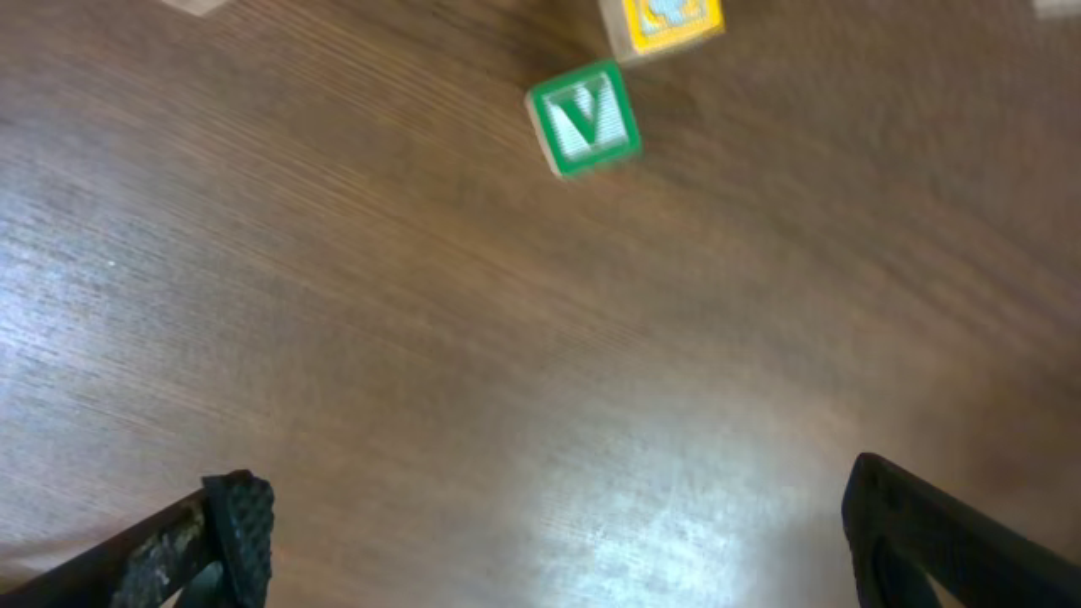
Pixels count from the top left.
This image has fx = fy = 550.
- The cube at x=580, y=103 less wide than 2 centimeters?
- no
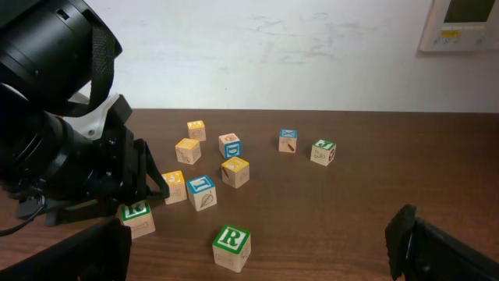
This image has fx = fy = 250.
- The yellow-faced cube at x=188, y=148 less wide than 2 centimeters?
- no
